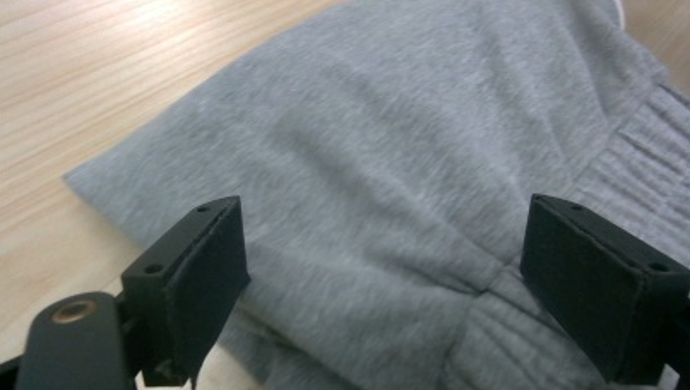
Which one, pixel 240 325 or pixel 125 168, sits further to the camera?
pixel 125 168

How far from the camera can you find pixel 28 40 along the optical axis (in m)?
0.171

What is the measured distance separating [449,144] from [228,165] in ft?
0.228

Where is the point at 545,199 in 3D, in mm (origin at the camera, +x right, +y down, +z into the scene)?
(47, 1, 86)

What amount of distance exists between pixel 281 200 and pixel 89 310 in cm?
5.5

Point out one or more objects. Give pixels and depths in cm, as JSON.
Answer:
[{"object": "grey cloth", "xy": [396, 159], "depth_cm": 10.2}]

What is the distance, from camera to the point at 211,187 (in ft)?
0.336

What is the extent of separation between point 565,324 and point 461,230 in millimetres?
30

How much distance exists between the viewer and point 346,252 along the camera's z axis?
0.094 metres

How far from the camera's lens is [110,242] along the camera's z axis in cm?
13.3

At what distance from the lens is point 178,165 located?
4.38 inches

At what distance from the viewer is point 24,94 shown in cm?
15.7

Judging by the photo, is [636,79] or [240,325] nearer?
[240,325]

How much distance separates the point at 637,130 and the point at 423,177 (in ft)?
0.308

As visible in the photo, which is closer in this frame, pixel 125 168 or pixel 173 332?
pixel 173 332

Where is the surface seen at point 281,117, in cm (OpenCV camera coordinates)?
(-2.2, -2.7, 13.0)

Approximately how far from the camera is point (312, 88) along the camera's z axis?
128mm

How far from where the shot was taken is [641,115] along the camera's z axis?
138 mm
